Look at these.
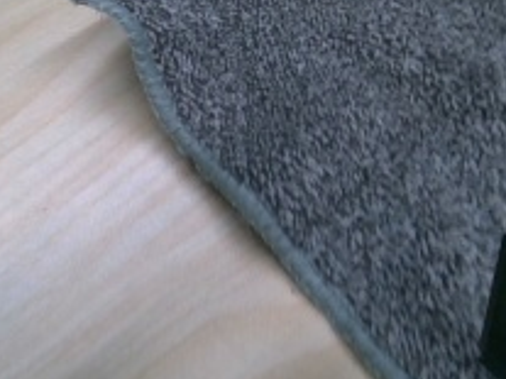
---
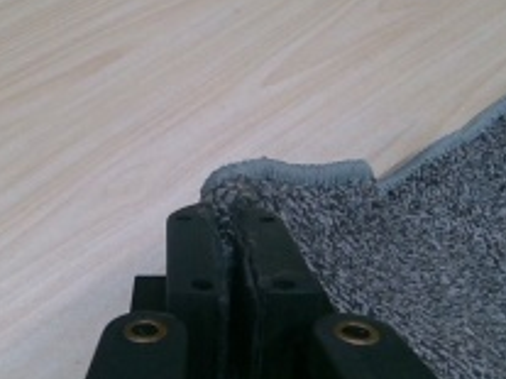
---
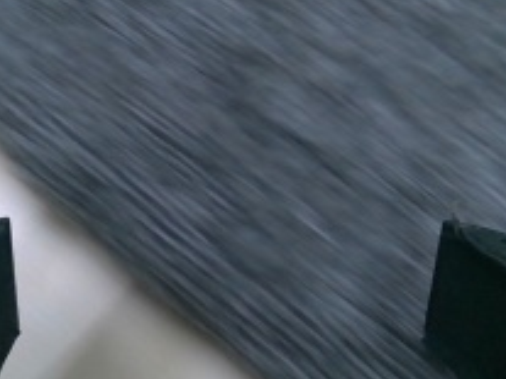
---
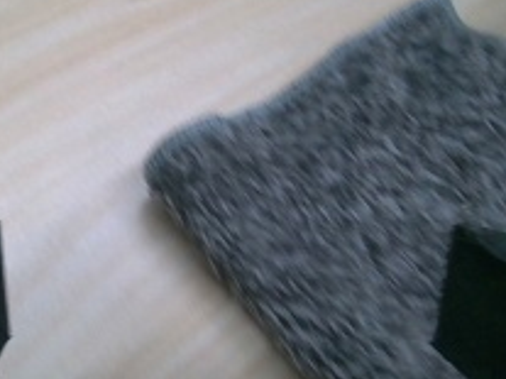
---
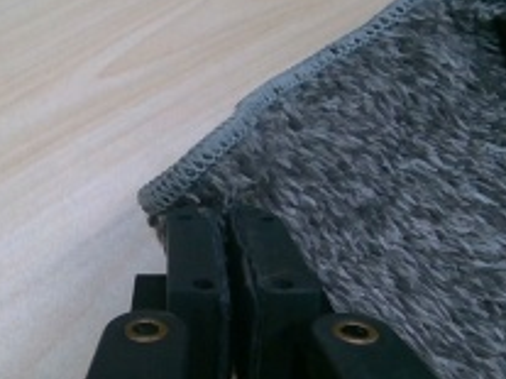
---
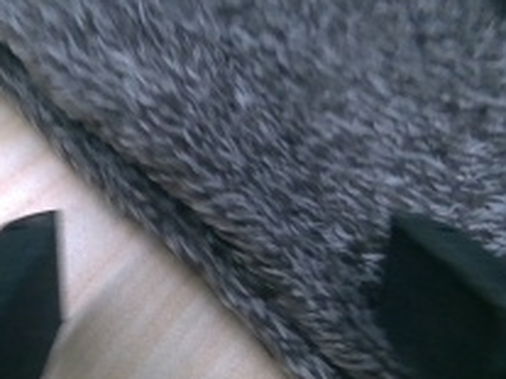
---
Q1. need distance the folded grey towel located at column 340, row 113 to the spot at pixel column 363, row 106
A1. 0.6 centimeters

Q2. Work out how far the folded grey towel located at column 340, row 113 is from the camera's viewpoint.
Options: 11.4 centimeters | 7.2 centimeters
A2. 11.4 centimeters

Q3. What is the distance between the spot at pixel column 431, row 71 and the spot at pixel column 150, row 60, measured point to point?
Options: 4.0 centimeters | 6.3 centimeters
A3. 6.3 centimeters

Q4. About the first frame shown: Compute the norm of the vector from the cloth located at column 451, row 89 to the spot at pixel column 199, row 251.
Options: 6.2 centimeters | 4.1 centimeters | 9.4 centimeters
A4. 9.4 centimeters

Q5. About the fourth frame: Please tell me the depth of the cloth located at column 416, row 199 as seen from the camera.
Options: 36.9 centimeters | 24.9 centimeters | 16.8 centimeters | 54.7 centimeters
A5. 16.8 centimeters

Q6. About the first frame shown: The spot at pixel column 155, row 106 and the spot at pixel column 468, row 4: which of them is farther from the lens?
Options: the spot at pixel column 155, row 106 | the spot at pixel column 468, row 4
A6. the spot at pixel column 468, row 4

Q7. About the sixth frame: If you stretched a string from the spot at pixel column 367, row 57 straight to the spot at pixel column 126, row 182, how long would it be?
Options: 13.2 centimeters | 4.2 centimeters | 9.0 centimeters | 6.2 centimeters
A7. 6.2 centimeters

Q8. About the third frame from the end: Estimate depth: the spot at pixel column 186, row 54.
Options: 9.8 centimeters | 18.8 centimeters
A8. 18.8 centimeters

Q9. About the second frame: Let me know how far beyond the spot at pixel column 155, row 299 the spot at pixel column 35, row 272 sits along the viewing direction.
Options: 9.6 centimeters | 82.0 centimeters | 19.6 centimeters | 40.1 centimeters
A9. 9.6 centimeters

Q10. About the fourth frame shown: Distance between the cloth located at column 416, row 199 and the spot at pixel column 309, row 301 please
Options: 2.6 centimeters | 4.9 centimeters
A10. 4.9 centimeters

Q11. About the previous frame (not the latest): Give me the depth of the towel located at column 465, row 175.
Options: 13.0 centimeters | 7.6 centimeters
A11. 13.0 centimeters

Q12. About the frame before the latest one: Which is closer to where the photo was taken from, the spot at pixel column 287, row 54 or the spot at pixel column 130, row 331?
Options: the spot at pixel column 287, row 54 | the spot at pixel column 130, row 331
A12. the spot at pixel column 130, row 331

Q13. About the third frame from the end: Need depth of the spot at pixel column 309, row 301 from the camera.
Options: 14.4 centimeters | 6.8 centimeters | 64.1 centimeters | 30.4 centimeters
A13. 14.4 centimeters

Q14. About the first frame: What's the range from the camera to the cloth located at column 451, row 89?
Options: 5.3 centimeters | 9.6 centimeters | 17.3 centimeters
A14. 17.3 centimeters

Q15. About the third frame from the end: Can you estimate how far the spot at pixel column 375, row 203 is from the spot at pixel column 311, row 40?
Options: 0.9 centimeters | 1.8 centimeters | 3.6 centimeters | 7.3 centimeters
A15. 7.3 centimeters

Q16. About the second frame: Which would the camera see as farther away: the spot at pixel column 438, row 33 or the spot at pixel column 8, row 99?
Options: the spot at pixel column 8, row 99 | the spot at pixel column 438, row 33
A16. the spot at pixel column 438, row 33

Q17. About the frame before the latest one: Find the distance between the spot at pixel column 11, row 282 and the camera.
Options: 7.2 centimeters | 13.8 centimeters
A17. 13.8 centimeters

